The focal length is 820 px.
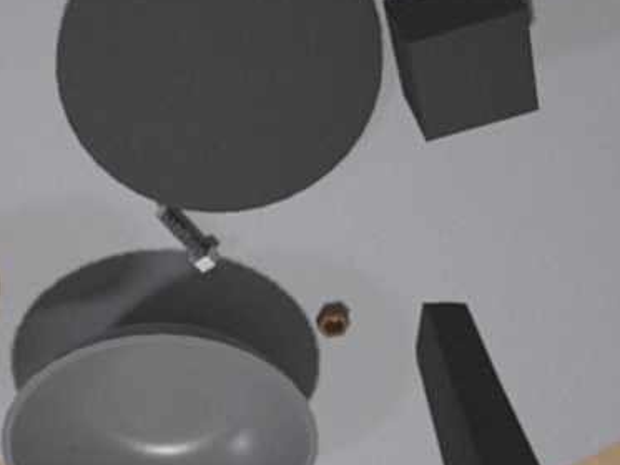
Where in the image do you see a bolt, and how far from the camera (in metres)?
(188,239), 0.245 metres

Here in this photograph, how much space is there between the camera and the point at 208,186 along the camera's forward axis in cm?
23.7

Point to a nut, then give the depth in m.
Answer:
[334,327], 0.277 m

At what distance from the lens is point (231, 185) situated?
238 mm

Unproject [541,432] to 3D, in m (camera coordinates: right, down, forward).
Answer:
(0.086, 0.075, 0.323)

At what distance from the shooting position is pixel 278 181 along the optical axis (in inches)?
9.41

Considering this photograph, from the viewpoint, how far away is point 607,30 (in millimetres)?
228

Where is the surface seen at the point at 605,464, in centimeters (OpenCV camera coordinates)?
(11.6, 9.1, 34.2)

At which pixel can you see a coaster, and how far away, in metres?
[218, 60], 0.214 metres

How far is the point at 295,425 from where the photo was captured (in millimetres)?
275

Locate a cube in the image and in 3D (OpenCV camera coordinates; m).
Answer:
[462,53], at (0.036, -0.042, 0.195)

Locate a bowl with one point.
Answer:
[160,437]

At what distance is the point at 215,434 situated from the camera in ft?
0.978

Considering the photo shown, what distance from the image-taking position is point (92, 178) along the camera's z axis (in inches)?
9.25

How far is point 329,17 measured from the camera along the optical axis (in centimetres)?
21.1
